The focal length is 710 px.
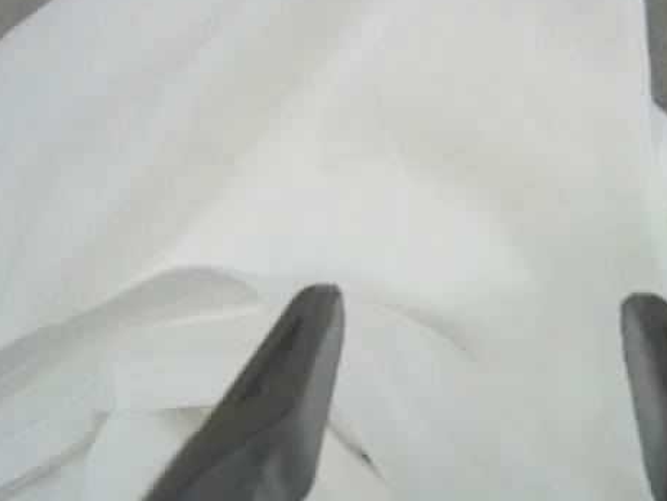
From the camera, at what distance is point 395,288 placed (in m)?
0.181

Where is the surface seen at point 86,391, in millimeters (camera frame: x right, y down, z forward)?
(-73, 43, 229)

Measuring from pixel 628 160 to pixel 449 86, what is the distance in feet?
0.170

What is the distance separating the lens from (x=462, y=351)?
0.559 feet

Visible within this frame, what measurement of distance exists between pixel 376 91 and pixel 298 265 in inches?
2.02

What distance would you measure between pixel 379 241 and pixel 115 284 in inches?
3.62

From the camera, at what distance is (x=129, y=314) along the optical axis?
0.723 feet

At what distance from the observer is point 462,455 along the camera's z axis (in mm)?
164

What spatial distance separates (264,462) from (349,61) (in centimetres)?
13.6

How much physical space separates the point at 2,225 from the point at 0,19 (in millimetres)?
127

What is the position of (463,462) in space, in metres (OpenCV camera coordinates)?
(0.030, 0.050, 0.164)

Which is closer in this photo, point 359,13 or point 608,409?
point 608,409

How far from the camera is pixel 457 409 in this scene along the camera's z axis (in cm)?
16.6

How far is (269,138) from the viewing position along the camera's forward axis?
0.208m

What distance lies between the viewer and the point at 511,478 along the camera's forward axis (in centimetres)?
15.8

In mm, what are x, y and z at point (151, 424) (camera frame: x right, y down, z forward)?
(-50, 49, 212)

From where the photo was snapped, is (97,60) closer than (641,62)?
No

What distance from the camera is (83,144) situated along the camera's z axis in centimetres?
25.4

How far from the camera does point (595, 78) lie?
150 mm

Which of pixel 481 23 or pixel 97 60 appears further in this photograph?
pixel 97 60

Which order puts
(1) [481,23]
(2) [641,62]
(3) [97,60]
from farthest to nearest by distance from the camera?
(3) [97,60], (1) [481,23], (2) [641,62]

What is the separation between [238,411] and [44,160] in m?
0.207

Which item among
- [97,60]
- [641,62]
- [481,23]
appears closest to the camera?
[641,62]
